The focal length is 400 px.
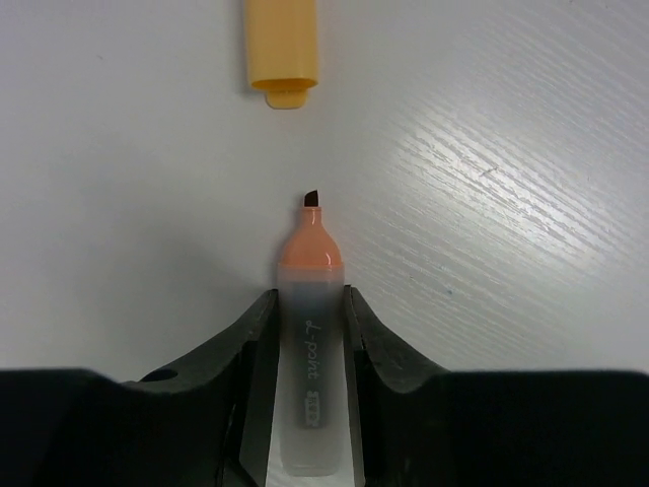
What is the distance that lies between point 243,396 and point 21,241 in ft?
0.380

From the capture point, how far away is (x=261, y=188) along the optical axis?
0.145 metres

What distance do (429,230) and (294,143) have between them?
0.192ft

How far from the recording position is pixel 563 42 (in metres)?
0.144

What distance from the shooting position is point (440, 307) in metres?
0.150

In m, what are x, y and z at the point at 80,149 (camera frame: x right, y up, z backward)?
(-0.089, 0.035, -0.143)

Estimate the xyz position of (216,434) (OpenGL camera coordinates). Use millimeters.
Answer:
(-19, -32, -67)

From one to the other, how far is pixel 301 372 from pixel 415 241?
62 mm

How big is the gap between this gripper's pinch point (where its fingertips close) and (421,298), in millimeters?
41

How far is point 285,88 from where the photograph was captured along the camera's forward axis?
0.135 m

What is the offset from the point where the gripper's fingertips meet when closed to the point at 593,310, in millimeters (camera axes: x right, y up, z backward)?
(107, -5, -2)

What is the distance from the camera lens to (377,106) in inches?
5.68

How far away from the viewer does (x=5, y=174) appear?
144 mm

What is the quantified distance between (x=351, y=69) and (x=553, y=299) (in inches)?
4.48

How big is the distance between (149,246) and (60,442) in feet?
0.397

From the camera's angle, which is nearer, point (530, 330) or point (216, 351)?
point (216, 351)

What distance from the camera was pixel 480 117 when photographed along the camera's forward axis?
0.477 ft

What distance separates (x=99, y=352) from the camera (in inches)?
5.78

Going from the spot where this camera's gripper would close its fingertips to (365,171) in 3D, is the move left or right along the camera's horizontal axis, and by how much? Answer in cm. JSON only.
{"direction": "right", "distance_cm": 1.9}

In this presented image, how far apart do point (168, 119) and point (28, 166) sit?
0.054 m

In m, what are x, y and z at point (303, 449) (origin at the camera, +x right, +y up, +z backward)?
(-0.008, -0.073, -0.143)

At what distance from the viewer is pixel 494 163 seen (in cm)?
14.7

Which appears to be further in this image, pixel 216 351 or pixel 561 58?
pixel 561 58

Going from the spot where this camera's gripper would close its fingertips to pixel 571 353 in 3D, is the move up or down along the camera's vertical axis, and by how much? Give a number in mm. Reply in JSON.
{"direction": "down", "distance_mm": 22}

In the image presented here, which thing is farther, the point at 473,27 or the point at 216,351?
the point at 473,27
